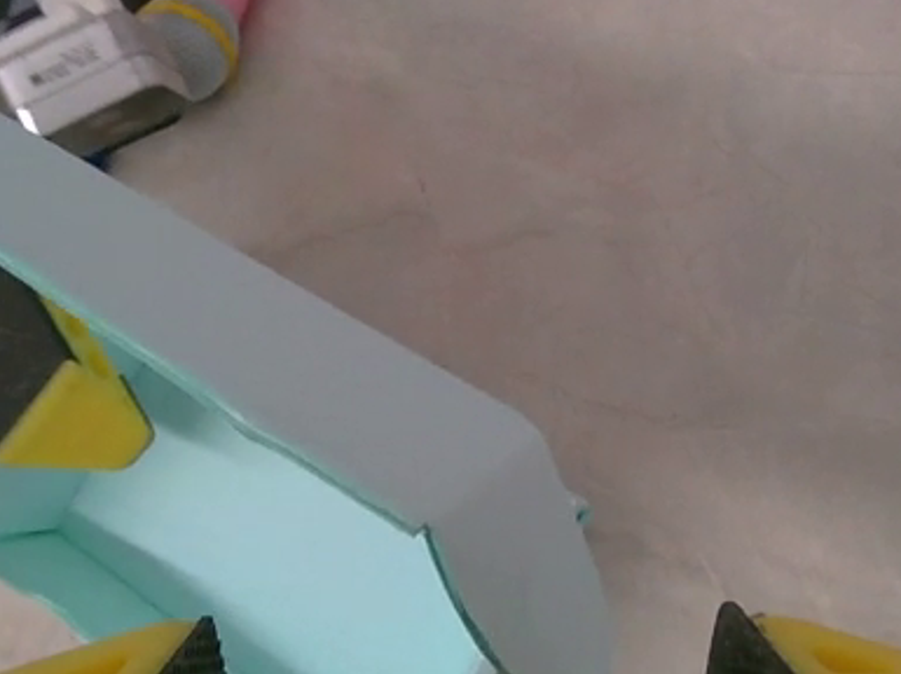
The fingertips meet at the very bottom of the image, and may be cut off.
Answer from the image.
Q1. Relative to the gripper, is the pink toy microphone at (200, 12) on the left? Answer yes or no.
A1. yes

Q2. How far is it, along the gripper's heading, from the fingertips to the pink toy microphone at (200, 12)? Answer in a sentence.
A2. Along the tool axis, the pink toy microphone at (200, 12) sits beyond the tool tip by 39.9 cm.

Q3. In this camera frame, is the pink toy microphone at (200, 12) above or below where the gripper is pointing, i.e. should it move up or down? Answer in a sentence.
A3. For pointing at the pink toy microphone at (200, 12), the required shift in the wrist image is up.

